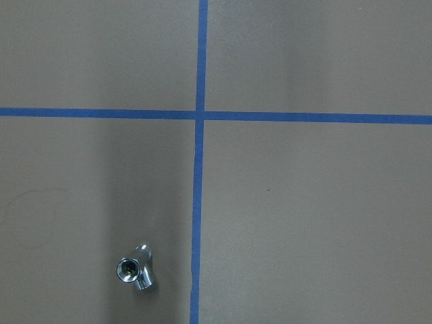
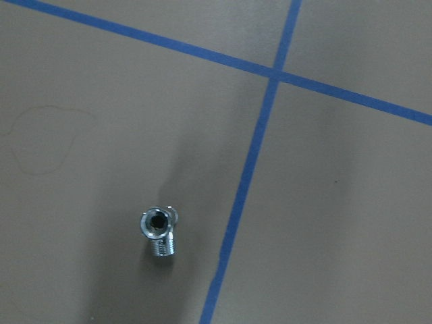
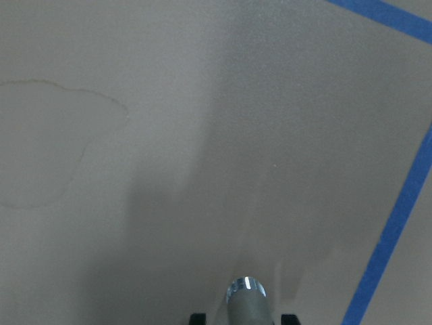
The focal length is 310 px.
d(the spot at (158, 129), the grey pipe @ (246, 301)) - 0.098 m
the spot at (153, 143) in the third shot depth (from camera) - 0.166 m
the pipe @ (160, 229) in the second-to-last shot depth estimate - 0.246 m
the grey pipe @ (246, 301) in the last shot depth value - 0.156 m
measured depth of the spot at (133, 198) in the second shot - 0.297 m
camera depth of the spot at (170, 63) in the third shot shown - 0.162 m
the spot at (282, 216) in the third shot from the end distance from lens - 0.361 m
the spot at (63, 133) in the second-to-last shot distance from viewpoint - 0.302 m
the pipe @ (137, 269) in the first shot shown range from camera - 0.319 m
